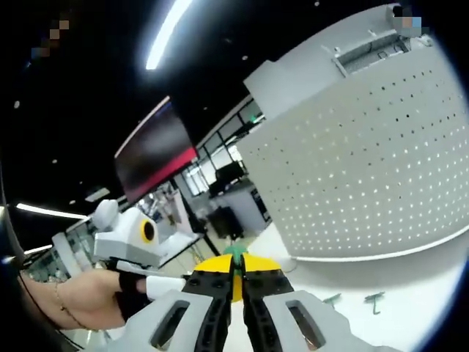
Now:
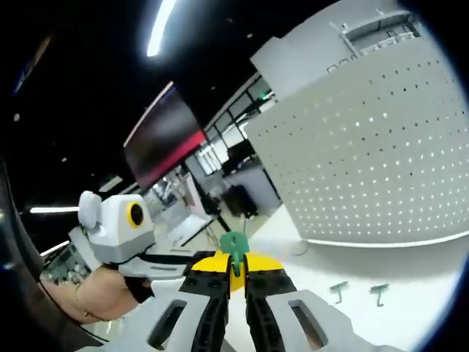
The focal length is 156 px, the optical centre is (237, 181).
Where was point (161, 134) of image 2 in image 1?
[153, 148]
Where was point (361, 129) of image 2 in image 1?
[350, 144]
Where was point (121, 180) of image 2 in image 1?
[108, 192]
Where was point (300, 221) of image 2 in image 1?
[289, 238]
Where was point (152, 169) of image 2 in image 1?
[141, 183]
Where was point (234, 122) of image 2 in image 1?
[224, 144]
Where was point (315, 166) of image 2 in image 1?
[304, 182]
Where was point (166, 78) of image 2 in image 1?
[161, 93]
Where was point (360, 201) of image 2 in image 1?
[350, 215]
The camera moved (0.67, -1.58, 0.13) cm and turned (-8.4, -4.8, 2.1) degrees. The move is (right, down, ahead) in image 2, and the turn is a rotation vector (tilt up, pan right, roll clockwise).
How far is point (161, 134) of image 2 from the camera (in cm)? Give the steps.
Same point in image 1: (153, 148)
Lens distortion: too large to triangulate
Depth: about 65.8 cm
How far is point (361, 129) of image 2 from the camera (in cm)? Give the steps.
Same point in image 1: (350, 144)
Lens distortion: too large to triangulate
Depth: about 17.1 cm
